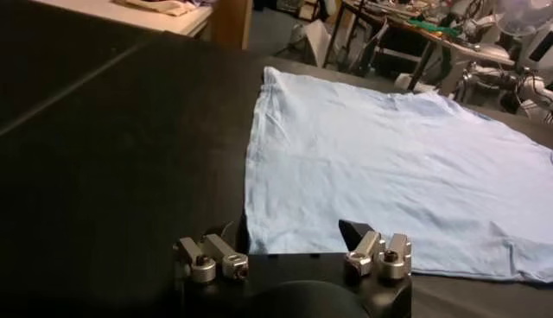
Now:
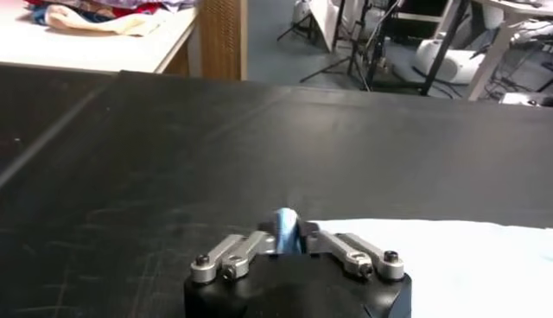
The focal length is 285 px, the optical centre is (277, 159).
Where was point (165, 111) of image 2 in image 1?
[194, 54]
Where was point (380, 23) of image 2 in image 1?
[362, 50]
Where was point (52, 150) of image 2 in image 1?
[132, 57]
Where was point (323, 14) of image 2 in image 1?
[317, 39]
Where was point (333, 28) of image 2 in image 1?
[325, 52]
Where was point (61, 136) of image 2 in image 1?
[135, 53]
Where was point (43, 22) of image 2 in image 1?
out of view
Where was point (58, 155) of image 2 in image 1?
[136, 60]
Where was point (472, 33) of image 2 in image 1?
[441, 73]
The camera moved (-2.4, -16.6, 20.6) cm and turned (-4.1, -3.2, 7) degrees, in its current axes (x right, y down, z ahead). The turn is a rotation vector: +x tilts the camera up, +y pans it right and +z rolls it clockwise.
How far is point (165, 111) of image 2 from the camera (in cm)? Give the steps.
Same point in image 1: (194, 54)
Lens distortion: small
Without the rotation = (194, 54) rotated by (4.1, 3.2, -7) degrees = (195, 42)
Disparity in y = 42 − 111 = -69 px
Pixels from centre = 42 − 159 = -117 px
Depth = (focal length × move down − pixels from centre × move ahead) / disparity = (285 × (-16.6) − (-117) × 20.6) / (-69) = (-4731 − (-2410.2)) / (-69) = -2320.8 / (-69) = 33.6 cm
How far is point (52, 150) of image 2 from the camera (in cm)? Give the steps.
Same point in image 1: (132, 57)
Lens distortion: small
Without the rotation = (132, 57) rotated by (4.1, 3.2, -7) degrees = (136, 54)
Disparity in y = 54 − 150 = -96 px
Pixels from centre = 54 − 159 = -105 px
Depth = (focal length × move down − pixels from centre × move ahead) / disparity = (285 × (-16.6) − (-105) × 20.6) / (-96) = (-4731 − (-2163)) / (-96) = -2568 / (-96) = 26.8 cm
